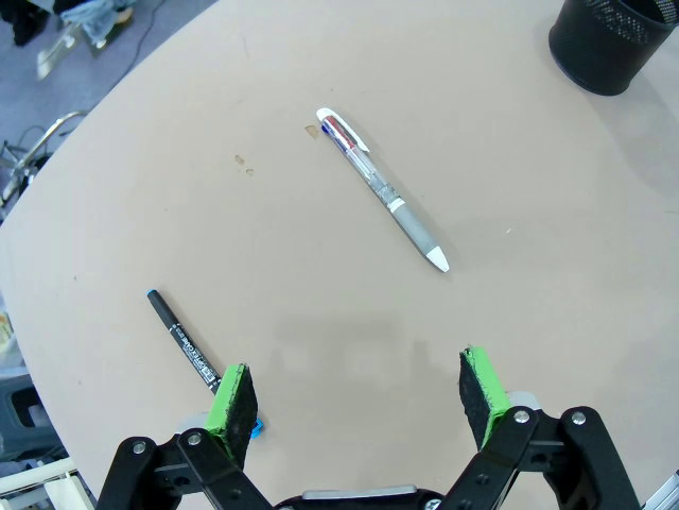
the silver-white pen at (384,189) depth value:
9.7in
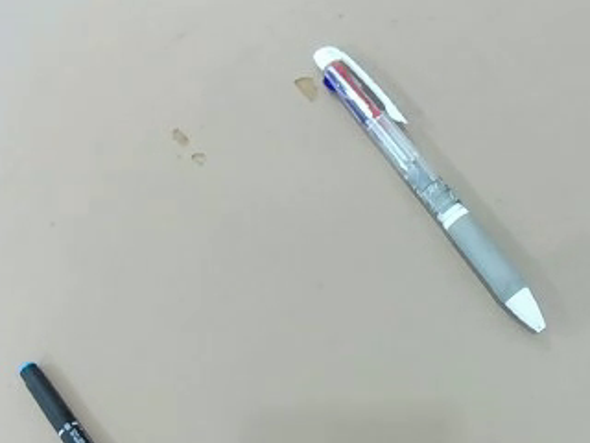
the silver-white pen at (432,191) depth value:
9.8in
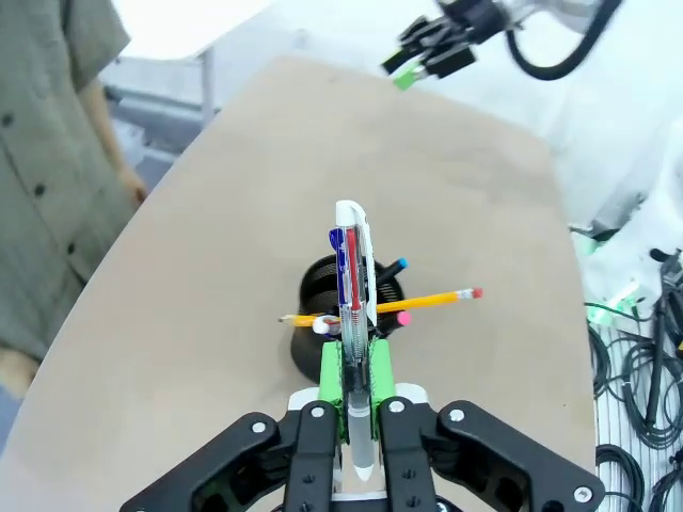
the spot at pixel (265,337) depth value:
14.1in
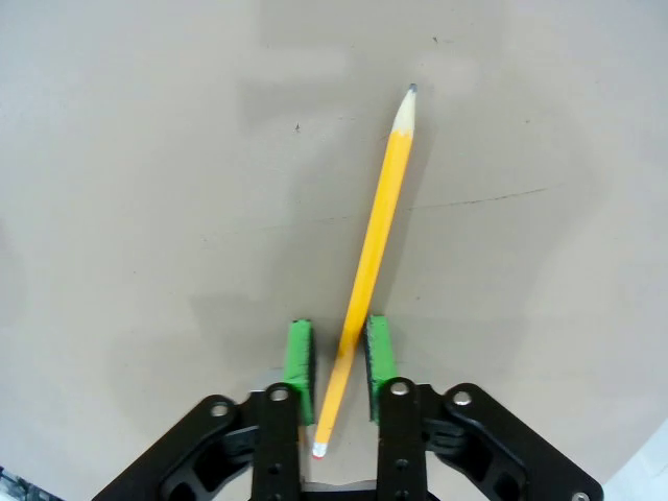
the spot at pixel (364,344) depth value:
5.8in
